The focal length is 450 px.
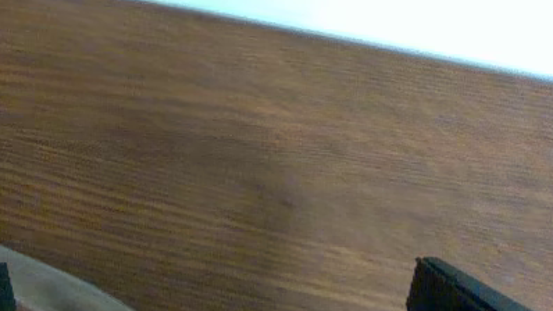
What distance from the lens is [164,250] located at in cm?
12.4

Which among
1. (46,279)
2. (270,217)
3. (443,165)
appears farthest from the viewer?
(443,165)

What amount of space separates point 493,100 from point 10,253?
0.536 ft

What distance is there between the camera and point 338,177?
144 mm

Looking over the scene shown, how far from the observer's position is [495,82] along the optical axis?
170 millimetres

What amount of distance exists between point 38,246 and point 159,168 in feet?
0.129

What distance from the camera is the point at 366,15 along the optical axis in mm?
158

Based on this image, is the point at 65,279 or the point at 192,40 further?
the point at 192,40

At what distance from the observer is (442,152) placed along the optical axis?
0.157 metres

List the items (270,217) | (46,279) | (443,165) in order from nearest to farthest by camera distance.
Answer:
(46,279), (270,217), (443,165)

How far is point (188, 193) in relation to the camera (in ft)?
0.432

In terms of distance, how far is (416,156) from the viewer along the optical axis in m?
0.154

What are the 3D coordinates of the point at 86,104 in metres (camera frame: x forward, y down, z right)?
(0.133, -0.016, -0.059)

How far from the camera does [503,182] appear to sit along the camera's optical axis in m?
0.156

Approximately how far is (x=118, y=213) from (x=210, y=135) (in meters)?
0.036

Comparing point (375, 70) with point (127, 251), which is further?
point (375, 70)

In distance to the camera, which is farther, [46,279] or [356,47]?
[356,47]

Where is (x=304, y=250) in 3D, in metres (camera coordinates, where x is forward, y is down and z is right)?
(0.133, 0.027, 0.008)

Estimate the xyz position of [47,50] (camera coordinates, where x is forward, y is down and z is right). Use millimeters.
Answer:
(137, -34, -75)

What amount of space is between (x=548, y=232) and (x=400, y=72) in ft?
0.219

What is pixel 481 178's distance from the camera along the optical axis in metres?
0.156

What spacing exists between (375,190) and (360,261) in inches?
0.89

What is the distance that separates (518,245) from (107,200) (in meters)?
0.123
